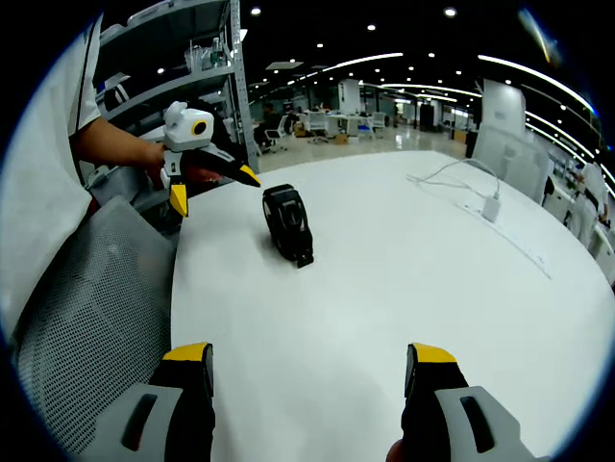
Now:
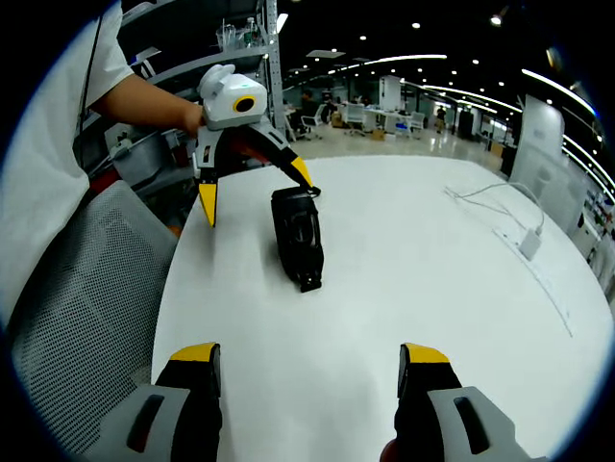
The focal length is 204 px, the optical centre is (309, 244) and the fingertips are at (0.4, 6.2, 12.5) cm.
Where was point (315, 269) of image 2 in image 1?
[306, 247]
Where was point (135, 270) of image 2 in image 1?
[139, 279]
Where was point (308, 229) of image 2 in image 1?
[298, 214]
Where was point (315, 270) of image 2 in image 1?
[306, 248]
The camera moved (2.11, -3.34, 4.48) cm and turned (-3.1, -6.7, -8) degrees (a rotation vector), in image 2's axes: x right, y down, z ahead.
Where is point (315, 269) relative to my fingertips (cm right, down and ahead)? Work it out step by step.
Same point in image 1: (306, 247)
Lens distortion: small
Without the rotation = (306, 247) rotated by (3.1, 6.7, 8) degrees = (330, 237)
Disparity in y = 237 - 269 = -32 px
Pixels from centre = 237 - 244 = -7 px
Depth = (focal length * move down - pixels from centre * move ahead) / disparity = (204 * (-3.34) - (-7) * 4.48) / (-32) = (-681.36 - (-31.36)) / (-32) = -650 / (-32) = 20.3 cm
Right of the camera = (x - centre x) * depth / focal length = (315 - 309) * 20.3 / 204 = 0.6 cm
Down from the camera = (y - centre y) * depth / focal length = (269 - 244) * 20.3 / 204 = 2.5 cm
Offset = (right, down, depth) - fingertips = (0.6, 2.5, 20.3) - (0.4, 6.2, 12.5) = (0.2, -3.7, 7.8) cm
Between the fingers? no
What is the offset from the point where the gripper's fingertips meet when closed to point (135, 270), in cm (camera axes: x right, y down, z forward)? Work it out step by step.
Same point in image 1: (139, 279)
Lens distortion: too large to triangulate
Depth by eye: about 20.5 cm
Right of the camera: about -24.2 cm
Down from the camera: about 3.7 cm
Offset = (right, down, depth) - fingertips = (-24.2, 3.7, 20.5) - (0.4, 6.2, 12.5) = (-24.6, -2.5, 8.0) cm
Between the fingers? no
